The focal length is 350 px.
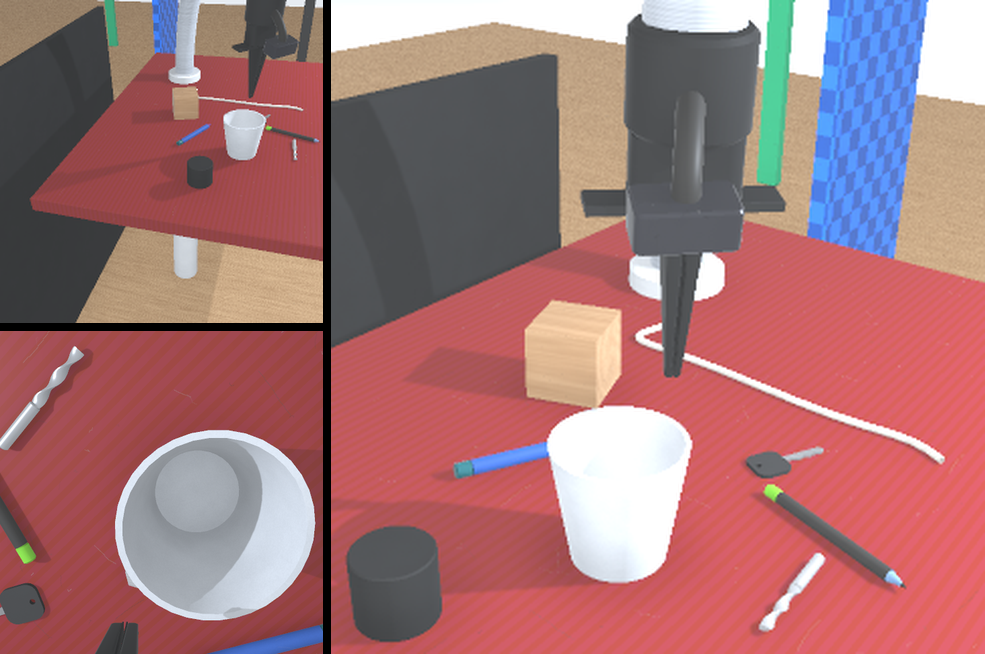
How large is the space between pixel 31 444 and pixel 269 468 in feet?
0.462

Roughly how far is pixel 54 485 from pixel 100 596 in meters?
0.080

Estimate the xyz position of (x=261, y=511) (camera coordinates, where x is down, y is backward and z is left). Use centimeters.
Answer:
(1.0, -18.7, -5.3)

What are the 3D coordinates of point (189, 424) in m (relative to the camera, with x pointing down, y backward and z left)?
(-0.040, -0.212, -0.017)

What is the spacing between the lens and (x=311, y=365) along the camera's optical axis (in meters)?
0.205

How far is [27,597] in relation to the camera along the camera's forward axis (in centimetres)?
23.3

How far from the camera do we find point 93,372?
20.5cm

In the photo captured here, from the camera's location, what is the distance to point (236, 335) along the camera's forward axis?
201mm

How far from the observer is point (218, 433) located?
137 mm

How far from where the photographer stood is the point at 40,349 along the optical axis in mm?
203

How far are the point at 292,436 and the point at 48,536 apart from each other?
0.164 metres

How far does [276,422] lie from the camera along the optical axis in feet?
0.694

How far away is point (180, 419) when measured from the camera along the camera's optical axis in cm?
21.1

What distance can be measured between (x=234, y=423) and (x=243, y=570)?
8.8 centimetres

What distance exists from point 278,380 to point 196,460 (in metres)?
0.066

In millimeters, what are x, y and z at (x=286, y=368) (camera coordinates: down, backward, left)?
(-72, -205, -72)

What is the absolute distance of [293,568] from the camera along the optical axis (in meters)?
0.150
